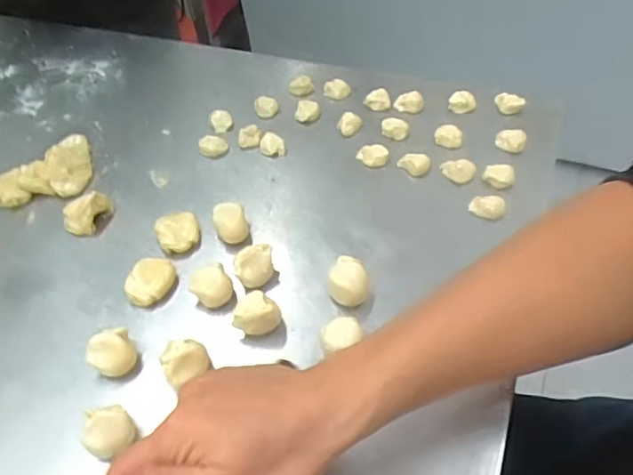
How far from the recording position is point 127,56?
73.8 cm

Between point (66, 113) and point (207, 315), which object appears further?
point (66, 113)

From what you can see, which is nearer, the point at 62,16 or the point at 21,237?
the point at 21,237

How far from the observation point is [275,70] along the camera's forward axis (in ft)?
2.24

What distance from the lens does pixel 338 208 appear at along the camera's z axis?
20.66 inches

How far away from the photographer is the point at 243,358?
1.519 ft

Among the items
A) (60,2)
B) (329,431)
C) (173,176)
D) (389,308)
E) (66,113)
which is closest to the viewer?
(329,431)

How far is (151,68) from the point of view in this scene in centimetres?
71.0

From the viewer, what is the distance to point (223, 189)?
1.846 feet

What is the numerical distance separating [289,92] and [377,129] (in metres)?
0.13

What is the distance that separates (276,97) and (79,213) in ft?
0.83

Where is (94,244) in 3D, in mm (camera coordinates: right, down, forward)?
(-212, 6, 536)

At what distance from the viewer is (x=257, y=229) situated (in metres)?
0.52

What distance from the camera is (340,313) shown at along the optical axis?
46.1cm

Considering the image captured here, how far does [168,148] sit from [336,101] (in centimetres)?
19.6

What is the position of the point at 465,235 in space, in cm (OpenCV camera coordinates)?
(13.5, -0.2, 50.7)

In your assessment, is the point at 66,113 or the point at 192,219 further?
the point at 66,113

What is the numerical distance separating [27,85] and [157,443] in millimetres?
586

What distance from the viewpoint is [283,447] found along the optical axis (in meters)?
0.29

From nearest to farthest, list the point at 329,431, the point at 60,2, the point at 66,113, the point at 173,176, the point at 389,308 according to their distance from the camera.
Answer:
1. the point at 329,431
2. the point at 389,308
3. the point at 173,176
4. the point at 66,113
5. the point at 60,2

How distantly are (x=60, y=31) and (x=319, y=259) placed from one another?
1.908ft

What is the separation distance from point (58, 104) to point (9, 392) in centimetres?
37.8

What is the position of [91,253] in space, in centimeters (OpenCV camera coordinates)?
(-21.2, 1.5, 52.8)
